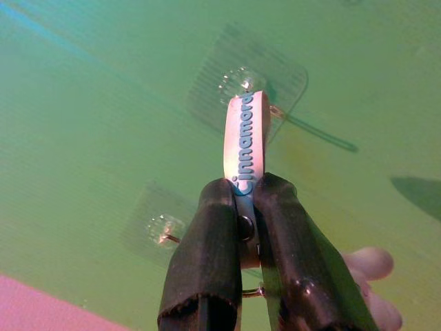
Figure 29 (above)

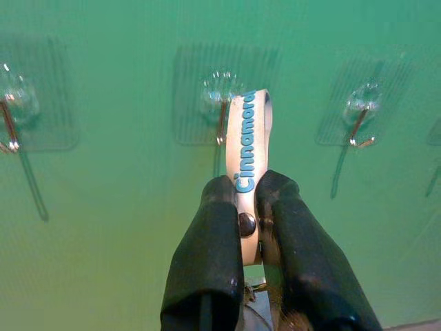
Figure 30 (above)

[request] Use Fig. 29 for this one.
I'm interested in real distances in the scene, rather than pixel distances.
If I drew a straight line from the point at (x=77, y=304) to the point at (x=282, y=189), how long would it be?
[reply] 20 cm
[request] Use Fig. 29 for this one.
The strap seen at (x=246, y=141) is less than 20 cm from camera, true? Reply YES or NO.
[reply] YES
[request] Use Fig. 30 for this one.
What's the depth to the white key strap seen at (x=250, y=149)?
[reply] Close to 9 cm.
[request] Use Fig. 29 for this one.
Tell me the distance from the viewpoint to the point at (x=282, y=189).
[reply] It's roughly 8 cm from the lens.
